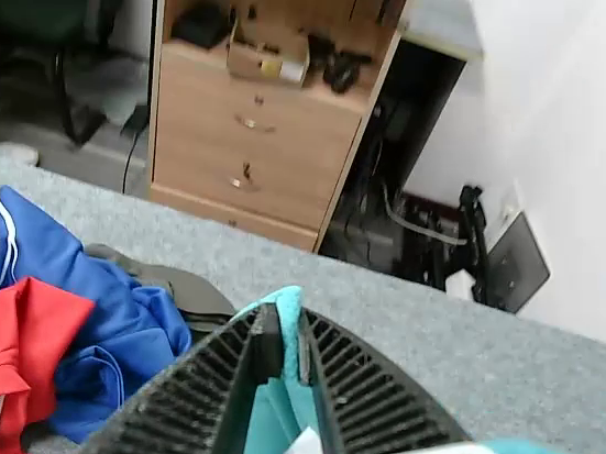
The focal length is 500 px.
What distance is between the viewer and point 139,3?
1809mm

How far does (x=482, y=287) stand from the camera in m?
1.304

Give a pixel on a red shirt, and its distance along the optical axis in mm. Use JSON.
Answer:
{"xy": [21, 347], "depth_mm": 383}

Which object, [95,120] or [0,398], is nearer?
[0,398]

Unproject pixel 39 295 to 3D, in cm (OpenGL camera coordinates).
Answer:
(-21.8, -5.6, -41.5)

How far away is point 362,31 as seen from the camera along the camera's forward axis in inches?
51.03

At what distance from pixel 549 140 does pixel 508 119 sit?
0.800ft

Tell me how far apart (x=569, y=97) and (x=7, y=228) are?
1174 millimetres

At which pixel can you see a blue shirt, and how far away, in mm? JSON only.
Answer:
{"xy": [109, 324], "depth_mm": 446}

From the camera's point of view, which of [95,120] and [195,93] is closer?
[195,93]

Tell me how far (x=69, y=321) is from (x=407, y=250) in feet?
4.342

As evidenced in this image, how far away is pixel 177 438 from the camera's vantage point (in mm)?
83

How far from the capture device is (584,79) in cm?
112.1

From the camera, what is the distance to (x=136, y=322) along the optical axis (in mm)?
463

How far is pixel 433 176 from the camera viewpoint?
5.281 ft

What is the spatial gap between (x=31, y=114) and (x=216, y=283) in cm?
149.4

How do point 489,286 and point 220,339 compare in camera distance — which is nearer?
point 220,339

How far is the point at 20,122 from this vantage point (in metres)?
1.687

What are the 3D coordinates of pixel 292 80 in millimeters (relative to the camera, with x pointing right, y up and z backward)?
(-26, 341, -1170)
